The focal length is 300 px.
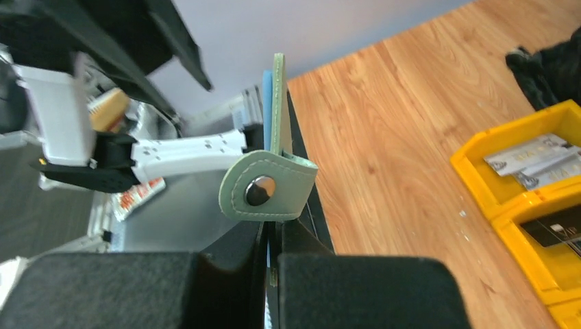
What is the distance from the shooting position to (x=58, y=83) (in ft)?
1.116

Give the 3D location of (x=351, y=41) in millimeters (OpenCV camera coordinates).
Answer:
(168, -318, 772)

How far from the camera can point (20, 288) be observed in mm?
31

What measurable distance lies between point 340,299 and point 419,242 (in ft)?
1.705

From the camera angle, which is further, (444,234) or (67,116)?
(444,234)

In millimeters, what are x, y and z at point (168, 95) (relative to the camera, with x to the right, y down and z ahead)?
(-320, -180, 786)

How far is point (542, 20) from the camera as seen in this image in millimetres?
614

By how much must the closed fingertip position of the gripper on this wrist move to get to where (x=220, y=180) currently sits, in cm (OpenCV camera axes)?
(-15.6, 2.3, 55.9)

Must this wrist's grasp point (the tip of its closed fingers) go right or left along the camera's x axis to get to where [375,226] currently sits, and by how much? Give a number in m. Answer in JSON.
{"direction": "right", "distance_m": 0.162}

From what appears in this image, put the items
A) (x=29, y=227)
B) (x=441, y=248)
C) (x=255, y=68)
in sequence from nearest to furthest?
(x=441, y=248) → (x=255, y=68) → (x=29, y=227)

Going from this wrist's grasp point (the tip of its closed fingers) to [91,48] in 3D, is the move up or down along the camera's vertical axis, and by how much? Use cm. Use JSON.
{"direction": "up", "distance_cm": 10.6}

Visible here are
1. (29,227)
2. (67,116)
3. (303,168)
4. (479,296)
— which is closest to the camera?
(303,168)

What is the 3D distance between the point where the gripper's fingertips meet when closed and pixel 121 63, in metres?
0.169

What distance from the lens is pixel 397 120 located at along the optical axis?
620 mm

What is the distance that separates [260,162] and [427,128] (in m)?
0.580

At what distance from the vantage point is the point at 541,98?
0.525 m

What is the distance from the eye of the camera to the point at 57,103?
1.187 feet

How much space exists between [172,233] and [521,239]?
652 mm

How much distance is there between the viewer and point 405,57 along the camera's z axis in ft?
2.279

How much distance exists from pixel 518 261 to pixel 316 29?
0.621m

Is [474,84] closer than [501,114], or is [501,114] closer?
[501,114]

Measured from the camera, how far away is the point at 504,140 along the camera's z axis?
47.6cm

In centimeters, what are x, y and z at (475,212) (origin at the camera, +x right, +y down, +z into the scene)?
(30.8, 8.2, 48.1)

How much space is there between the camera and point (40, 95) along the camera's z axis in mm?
349

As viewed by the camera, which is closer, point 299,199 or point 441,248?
point 299,199

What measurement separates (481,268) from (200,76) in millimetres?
475

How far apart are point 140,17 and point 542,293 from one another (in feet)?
1.810
